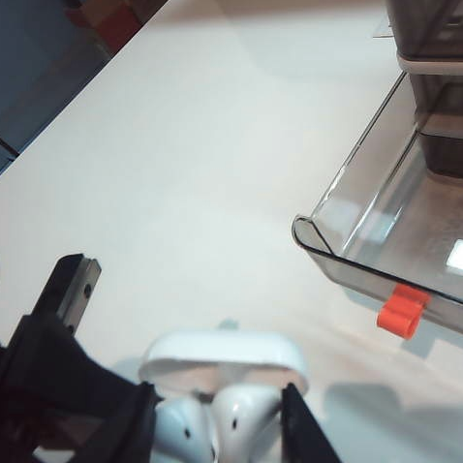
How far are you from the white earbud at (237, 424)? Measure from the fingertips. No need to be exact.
about 1 cm

